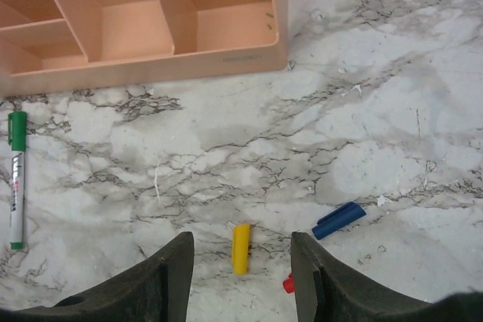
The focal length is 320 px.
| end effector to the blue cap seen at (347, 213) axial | 64 millimetres |
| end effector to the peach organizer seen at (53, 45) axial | 210 millimetres |
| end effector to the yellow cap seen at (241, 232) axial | 66 millimetres |
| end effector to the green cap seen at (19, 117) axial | 194 millimetres |
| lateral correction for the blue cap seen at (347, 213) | right |
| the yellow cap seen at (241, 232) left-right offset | 4 millimetres to the left |
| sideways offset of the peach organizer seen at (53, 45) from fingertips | 172 millimetres to the left |
